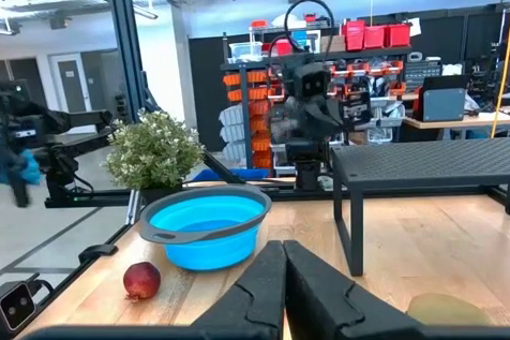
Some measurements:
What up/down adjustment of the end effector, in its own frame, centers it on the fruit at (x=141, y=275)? 19.8cm down
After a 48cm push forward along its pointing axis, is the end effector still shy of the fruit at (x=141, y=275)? nope
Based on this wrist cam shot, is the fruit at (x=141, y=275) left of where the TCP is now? yep
